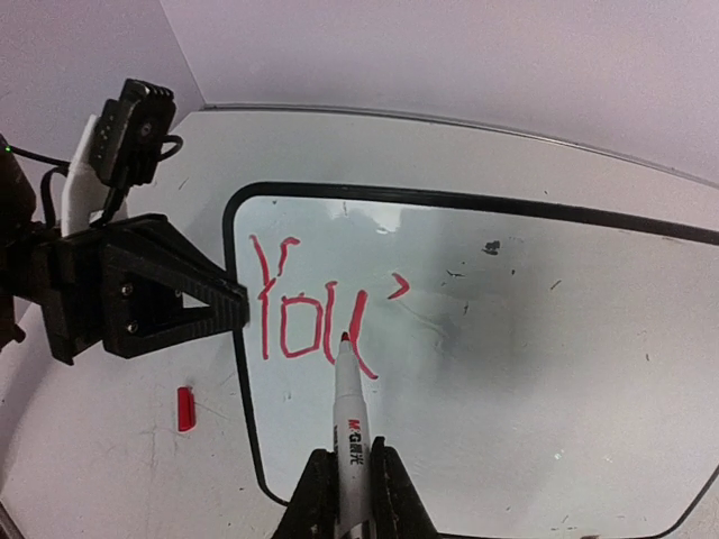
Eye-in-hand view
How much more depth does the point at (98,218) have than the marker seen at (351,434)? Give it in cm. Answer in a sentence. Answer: The gap is 9.4 cm.
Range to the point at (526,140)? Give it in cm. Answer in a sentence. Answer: The point at (526,140) sits about 45.5 cm away.
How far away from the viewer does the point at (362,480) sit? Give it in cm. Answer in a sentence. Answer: I'd estimate 8.1 cm.
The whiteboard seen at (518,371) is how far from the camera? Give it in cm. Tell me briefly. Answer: About 15.9 cm.
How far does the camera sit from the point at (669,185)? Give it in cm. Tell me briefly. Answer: Depth: 37.0 cm.
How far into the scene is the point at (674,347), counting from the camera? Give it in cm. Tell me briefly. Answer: Close to 13.1 cm.
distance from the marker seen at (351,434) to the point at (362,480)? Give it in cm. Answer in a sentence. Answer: That's roughly 1.7 cm.
